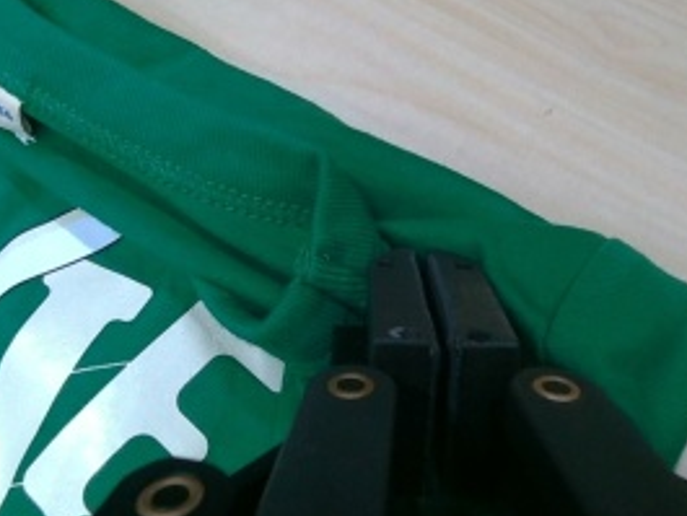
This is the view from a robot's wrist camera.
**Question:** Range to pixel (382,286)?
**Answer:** 0.086 m

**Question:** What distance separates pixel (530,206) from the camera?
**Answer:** 0.127 m

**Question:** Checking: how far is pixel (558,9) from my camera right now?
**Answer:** 0.151 m

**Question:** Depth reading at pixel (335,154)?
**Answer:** 0.111 m

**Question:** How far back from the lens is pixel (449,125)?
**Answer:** 0.137 m

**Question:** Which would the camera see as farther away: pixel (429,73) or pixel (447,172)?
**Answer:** pixel (429,73)

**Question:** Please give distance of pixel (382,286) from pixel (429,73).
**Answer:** 0.079 m

